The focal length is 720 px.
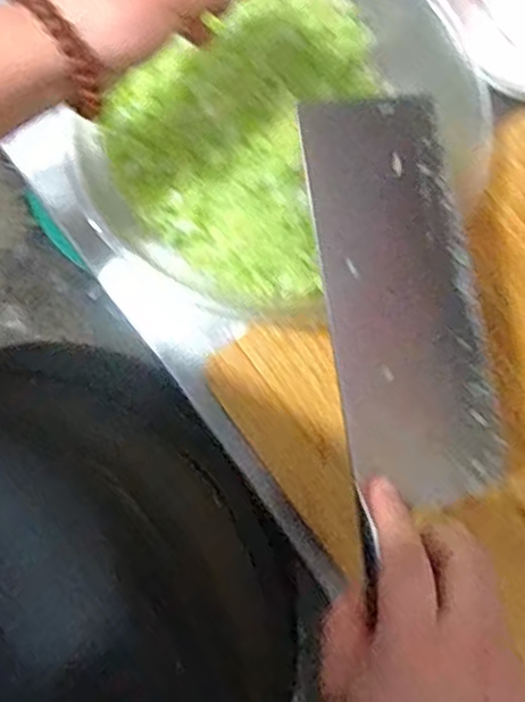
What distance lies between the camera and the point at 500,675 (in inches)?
14.03

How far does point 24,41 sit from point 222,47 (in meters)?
0.207

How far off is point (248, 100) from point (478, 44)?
0.227 metres

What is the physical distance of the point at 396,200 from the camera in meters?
0.396

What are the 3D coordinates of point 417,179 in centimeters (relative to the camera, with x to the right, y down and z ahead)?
(8.7, -10.0, 39.9)

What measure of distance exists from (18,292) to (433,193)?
113.7 centimetres

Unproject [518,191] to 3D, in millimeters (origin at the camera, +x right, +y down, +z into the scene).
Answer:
(208, -135, 581)

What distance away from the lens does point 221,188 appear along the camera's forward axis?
498mm

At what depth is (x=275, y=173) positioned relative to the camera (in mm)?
476

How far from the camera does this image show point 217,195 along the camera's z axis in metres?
0.502

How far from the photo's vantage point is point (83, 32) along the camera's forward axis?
314 mm

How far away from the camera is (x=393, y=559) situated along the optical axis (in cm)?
35.9

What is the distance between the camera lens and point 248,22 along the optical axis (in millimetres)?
492

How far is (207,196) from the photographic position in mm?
506

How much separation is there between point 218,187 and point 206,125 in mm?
44

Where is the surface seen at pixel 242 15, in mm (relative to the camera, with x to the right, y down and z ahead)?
(-15, -249, 490)

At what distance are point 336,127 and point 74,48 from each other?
0.481 ft
